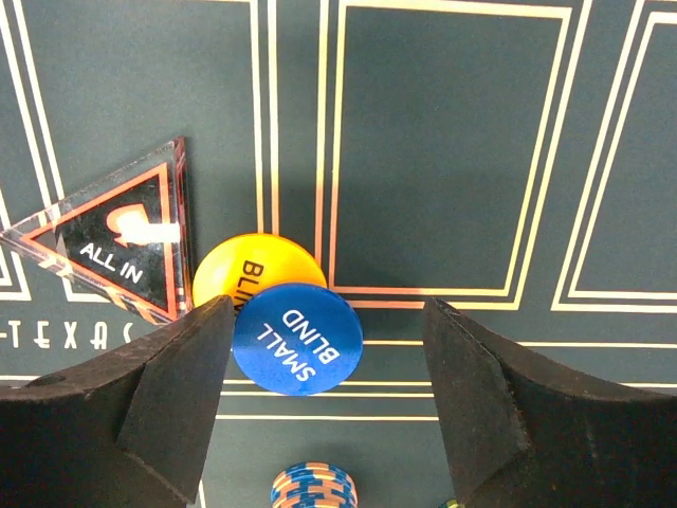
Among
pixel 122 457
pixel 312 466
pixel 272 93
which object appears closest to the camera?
pixel 122 457

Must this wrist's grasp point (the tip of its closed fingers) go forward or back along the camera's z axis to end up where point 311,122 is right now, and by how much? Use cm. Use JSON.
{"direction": "back", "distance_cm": 1.9}

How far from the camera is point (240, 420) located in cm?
17.8

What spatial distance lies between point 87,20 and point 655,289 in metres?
0.21

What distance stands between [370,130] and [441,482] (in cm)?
16.7

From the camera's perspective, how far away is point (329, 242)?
14.7cm

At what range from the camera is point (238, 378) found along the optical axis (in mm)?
169

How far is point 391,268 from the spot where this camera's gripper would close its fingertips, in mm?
27

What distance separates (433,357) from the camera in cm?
13.5

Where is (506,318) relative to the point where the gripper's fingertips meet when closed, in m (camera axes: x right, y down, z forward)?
(0.069, 0.007, 0.012)

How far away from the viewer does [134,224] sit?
5.35 inches

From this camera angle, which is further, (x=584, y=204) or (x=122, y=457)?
(x=584, y=204)

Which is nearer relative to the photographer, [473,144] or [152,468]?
[152,468]

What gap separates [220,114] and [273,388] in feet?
0.32

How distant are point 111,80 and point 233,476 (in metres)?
0.17

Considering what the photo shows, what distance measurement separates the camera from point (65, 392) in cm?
6.2

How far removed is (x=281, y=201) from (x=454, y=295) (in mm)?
73

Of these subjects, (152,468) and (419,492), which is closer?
(152,468)

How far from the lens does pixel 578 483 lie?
60 mm

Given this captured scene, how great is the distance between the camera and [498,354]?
0.09m

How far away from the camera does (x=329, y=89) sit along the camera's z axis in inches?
4.99

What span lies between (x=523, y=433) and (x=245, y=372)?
0.11 metres

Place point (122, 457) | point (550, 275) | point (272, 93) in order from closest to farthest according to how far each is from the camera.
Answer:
1. point (122, 457)
2. point (272, 93)
3. point (550, 275)

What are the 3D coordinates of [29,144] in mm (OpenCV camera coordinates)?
(-97, -34, 130)

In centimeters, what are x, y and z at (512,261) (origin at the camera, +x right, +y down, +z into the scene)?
(6.5, 0.3, 15.2)

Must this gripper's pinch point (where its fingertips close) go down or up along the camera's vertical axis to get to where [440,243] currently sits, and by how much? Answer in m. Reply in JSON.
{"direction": "up", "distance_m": 0.022}

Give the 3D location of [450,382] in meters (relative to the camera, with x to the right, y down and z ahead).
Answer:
(0.032, 0.036, 0.115)
